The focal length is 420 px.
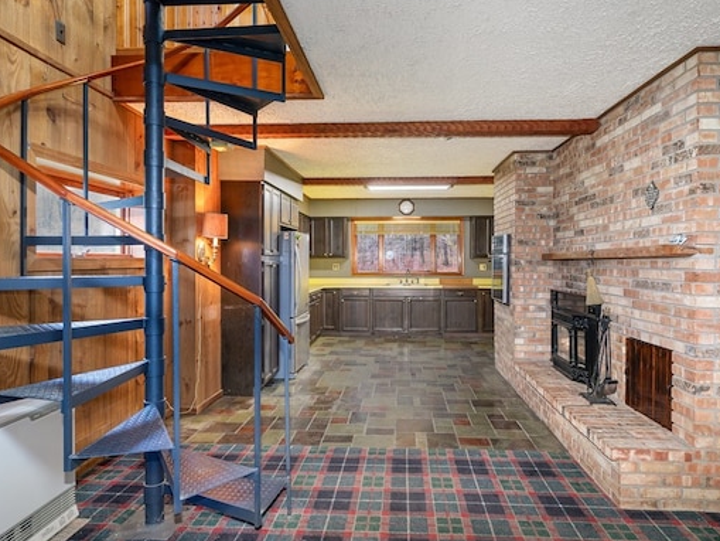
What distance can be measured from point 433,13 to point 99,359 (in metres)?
3.00

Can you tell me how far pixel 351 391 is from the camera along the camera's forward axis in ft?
14.9

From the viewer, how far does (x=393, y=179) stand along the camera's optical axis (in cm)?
614

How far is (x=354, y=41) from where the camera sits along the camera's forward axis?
2341mm

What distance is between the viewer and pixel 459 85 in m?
2.89

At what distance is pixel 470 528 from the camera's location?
2201 millimetres

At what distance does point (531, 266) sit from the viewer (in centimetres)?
448

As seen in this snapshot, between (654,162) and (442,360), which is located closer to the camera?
(654,162)

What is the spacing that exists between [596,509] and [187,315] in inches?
138

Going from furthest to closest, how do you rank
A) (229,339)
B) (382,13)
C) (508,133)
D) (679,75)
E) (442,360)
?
(442,360), (229,339), (508,133), (679,75), (382,13)

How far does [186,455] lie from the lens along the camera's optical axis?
7.99 ft

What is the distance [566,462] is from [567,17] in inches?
107

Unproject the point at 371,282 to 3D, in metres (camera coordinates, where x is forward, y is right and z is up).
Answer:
(8.05, 0.23, -0.23)

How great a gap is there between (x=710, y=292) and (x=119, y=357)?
390 centimetres

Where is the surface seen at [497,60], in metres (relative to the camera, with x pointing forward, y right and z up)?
(2.50, 0.82, 1.26)

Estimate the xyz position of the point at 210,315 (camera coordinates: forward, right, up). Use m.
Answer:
(4.24, -1.46, -0.44)

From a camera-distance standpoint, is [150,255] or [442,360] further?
[442,360]

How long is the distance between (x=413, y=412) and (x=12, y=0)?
12.8 ft

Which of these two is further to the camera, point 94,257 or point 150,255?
point 94,257

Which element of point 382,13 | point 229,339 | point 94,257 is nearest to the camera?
point 382,13

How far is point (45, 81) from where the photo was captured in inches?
99.8

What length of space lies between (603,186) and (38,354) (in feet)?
13.4

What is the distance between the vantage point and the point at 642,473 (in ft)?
7.70
